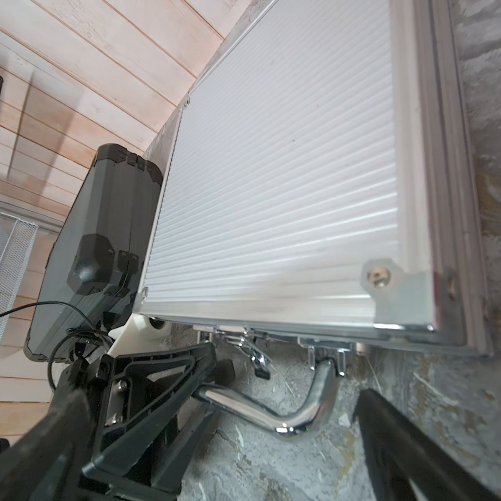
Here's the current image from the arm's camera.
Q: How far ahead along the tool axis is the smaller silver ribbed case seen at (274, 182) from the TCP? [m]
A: 0.076m
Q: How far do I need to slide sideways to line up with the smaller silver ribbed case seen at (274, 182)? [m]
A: 0.023m to the right
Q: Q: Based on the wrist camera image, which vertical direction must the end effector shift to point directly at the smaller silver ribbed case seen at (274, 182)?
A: up
